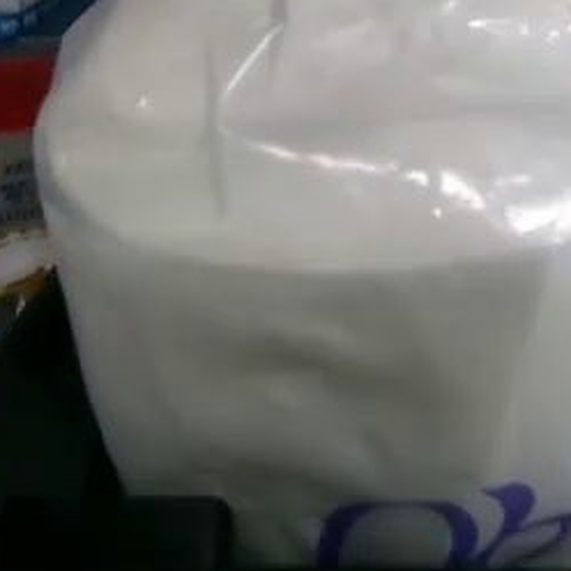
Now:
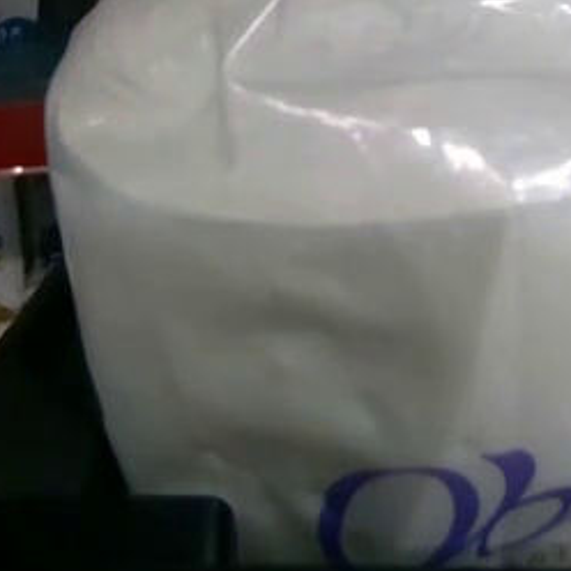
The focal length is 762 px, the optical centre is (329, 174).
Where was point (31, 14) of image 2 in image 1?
out of view
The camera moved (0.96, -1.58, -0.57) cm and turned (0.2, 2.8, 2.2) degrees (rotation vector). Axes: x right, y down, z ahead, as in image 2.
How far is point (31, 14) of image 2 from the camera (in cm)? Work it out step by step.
In image 1: out of view, so can't triangulate
Depth: about 37.3 cm
